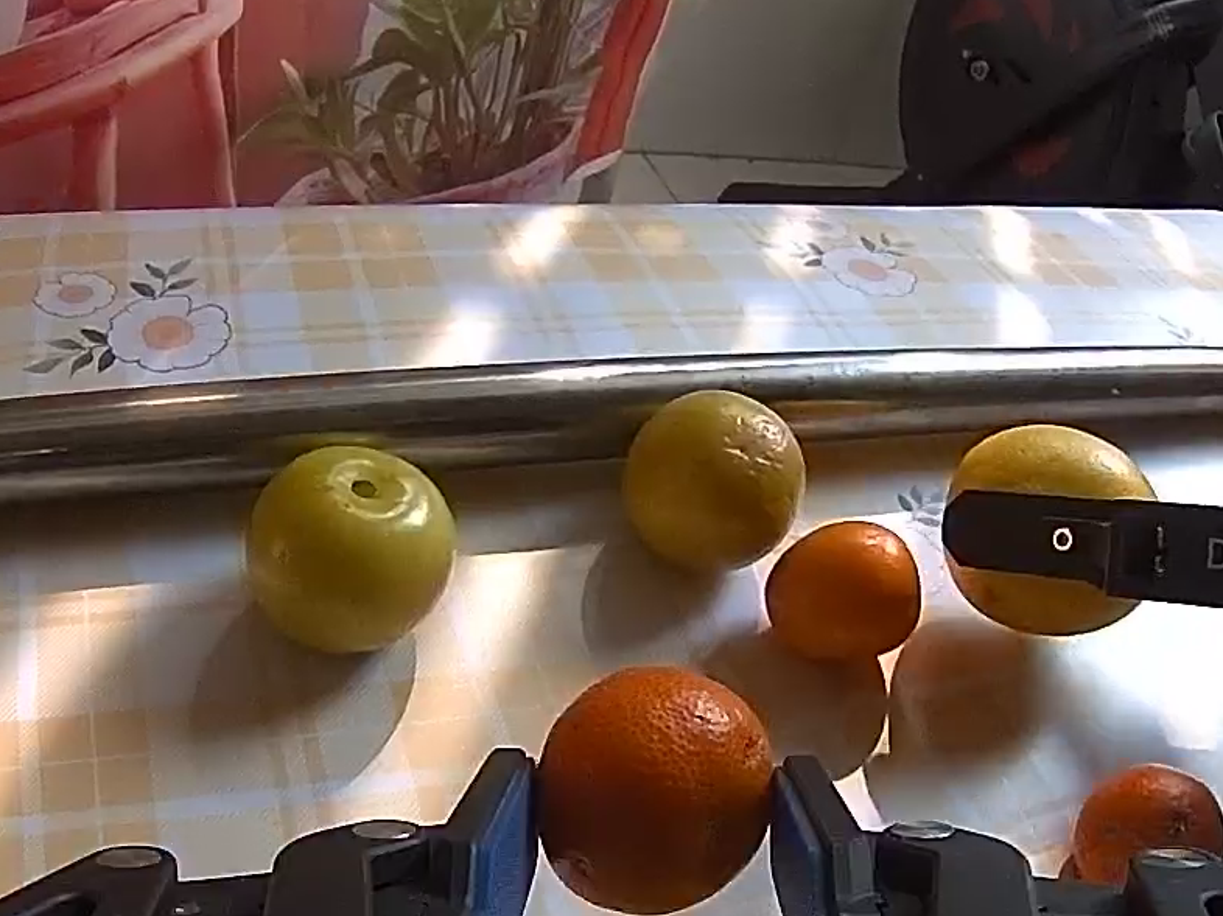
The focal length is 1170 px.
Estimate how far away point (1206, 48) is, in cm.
103.1
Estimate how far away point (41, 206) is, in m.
0.563
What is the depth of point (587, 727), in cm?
13.9
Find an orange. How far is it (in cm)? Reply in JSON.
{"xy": [655, 773], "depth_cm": 13.3}
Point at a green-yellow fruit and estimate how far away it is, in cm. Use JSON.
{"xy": [344, 535], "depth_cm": 23.8}
